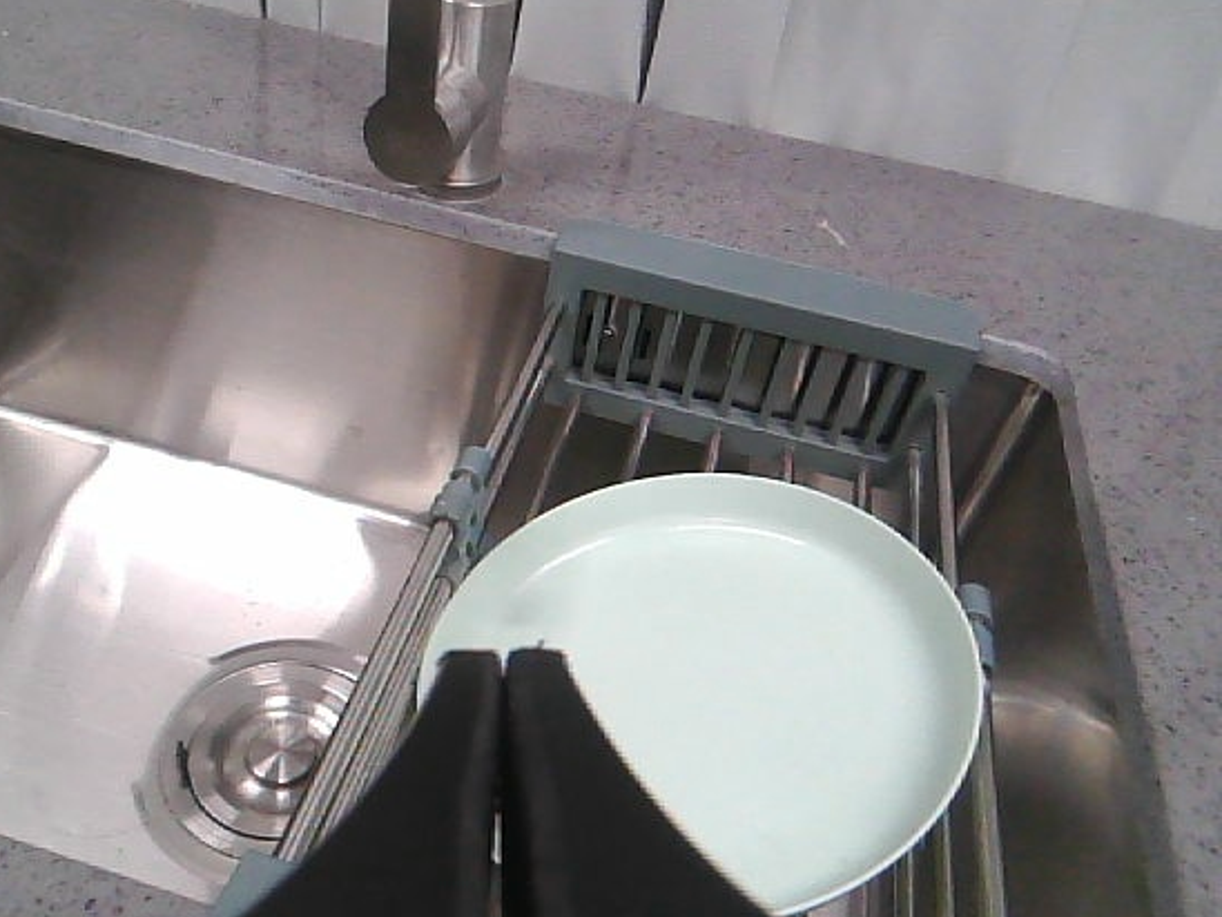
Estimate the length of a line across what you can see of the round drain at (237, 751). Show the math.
Physical size: about 12.5 cm
Endpoints: (183, 861), (293, 640)
Size in the image = sqrt((293 - 183)^2 + (861 - 640)^2) = 247 px
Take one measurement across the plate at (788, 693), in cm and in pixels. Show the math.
Physical size: about 17.8 cm
Endpoints: (522, 527), (950, 794)
Size in the image = sqrt((950 - 522)^2 + (794 - 527)^2) = 504 px
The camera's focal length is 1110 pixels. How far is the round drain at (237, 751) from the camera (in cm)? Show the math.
Depth = focal length * physical size / size in the image = 1110 * 12.5 / 247 = 56.2 cm
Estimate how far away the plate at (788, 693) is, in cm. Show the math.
Depth = focal length * physical size / size in the image = 1110 * 17.8 / 504 = 39.2 cm
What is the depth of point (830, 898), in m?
0.303
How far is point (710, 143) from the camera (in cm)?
61.2
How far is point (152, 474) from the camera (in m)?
0.663
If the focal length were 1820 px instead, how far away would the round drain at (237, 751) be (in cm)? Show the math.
Depth = focal length * physical size / size in the image = 1820 * 12.5 / 247 = 92.1 cm
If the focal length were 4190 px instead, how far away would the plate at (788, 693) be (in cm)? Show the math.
Depth = focal length * physical size / size in the image = 4190 * 17.8 / 504 = 148.0 cm
